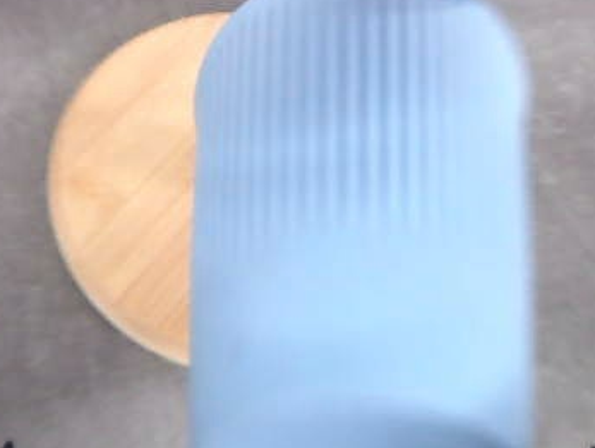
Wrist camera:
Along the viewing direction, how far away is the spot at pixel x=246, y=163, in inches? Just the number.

5.2

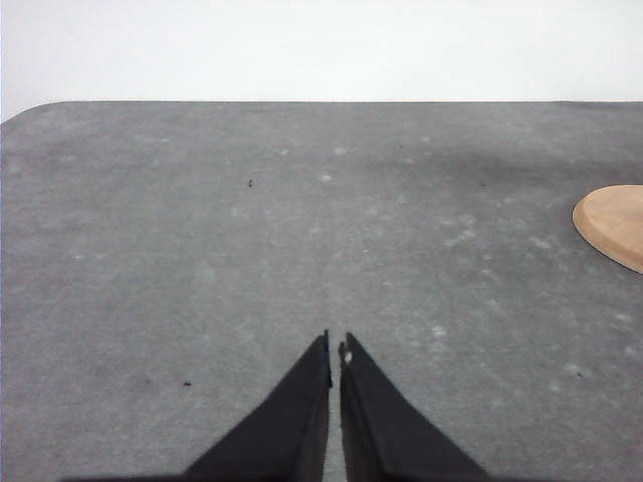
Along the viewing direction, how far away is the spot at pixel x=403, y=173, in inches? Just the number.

19.3

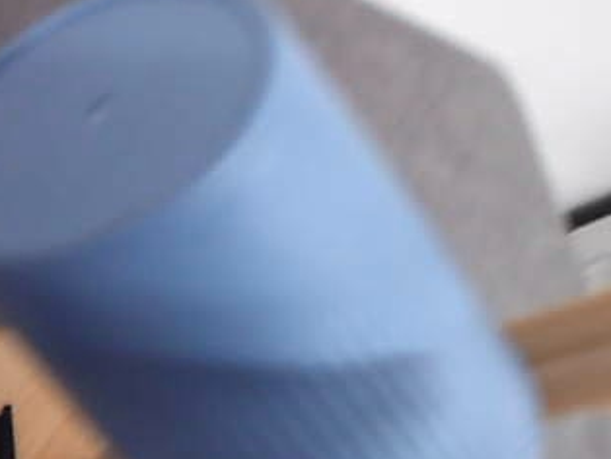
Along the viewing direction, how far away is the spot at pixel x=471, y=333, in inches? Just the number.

6.4

